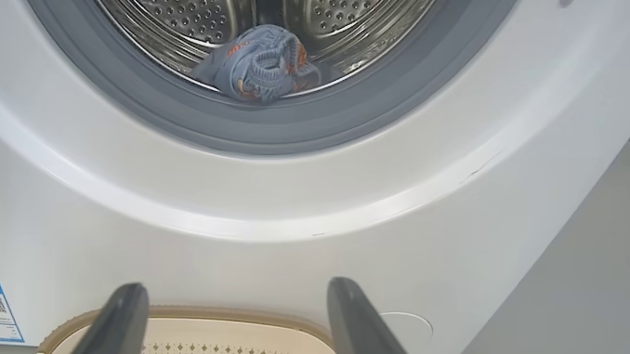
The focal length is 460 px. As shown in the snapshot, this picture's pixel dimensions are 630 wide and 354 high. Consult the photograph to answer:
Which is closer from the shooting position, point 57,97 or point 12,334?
point 57,97

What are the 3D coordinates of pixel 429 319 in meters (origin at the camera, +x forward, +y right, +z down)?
(0.507, 0.123, 0.155)

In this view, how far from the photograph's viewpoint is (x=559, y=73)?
35.2 centimetres

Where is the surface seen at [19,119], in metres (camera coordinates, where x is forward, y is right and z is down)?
(0.310, -0.216, -0.043)

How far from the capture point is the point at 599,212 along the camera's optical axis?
97.3 cm

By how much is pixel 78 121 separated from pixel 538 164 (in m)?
0.355

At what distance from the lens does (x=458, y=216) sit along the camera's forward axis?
0.410 meters

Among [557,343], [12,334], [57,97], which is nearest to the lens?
[57,97]

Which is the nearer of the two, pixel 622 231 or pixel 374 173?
pixel 374 173

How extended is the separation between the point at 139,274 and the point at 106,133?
142 millimetres

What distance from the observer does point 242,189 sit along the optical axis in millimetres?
380

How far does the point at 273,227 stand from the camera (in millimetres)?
397

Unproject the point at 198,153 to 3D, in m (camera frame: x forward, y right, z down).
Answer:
(0.356, -0.092, -0.018)

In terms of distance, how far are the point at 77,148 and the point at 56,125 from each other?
0.023 m

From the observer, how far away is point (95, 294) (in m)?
0.408

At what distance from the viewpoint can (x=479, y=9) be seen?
322mm

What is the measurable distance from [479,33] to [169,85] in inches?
8.84

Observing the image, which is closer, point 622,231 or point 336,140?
point 336,140

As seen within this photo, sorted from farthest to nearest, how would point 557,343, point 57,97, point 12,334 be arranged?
point 557,343 → point 12,334 → point 57,97

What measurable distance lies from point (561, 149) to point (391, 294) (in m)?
0.200

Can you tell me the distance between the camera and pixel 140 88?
314 millimetres

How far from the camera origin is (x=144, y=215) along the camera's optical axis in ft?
1.191

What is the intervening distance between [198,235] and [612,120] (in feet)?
1.081
